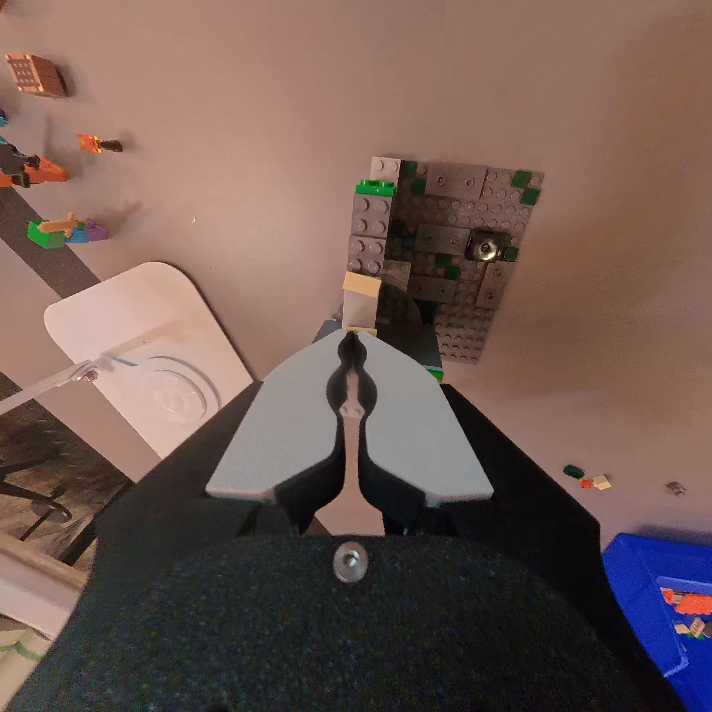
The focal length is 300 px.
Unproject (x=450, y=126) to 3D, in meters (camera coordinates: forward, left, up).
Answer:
(0.166, -0.053, 0.128)

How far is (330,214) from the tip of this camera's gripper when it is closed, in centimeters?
10.1

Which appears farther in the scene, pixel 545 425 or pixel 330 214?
pixel 545 425

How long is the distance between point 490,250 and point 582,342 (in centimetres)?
10.8

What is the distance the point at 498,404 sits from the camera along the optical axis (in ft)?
0.83

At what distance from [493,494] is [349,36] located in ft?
0.71

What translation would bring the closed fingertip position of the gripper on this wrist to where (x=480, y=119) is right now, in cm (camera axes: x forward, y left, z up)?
(1.9, -6.9, 12.0)

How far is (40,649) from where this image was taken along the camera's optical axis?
14.7cm

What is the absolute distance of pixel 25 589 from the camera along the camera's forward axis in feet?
0.47

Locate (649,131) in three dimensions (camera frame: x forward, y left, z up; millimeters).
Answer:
(156, -153, 118)

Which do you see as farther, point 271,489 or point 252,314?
point 252,314

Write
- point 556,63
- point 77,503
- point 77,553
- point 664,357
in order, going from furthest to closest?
point 77,503 > point 77,553 > point 664,357 > point 556,63

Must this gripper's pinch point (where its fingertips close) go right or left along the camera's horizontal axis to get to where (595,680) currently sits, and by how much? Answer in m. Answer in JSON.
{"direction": "right", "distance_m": 0.032}

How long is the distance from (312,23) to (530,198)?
0.15 m

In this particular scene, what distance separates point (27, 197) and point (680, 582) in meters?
0.61

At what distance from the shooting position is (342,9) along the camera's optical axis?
14.9 cm

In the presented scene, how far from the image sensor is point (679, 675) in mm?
409

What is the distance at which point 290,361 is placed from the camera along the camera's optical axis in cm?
10.4

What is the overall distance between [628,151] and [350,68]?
15.6 cm

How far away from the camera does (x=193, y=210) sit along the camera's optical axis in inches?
8.18

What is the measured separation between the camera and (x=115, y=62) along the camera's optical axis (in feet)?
0.56

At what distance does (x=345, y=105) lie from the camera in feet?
0.55

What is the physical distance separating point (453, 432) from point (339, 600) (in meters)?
0.05

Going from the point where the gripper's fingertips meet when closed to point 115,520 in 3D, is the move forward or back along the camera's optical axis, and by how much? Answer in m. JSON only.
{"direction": "back", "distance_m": 0.086}

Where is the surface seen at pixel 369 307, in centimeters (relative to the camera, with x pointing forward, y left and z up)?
(13.8, -0.6, 2.2)

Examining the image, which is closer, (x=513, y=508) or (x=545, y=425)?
(x=513, y=508)

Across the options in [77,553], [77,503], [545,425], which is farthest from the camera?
[77,503]
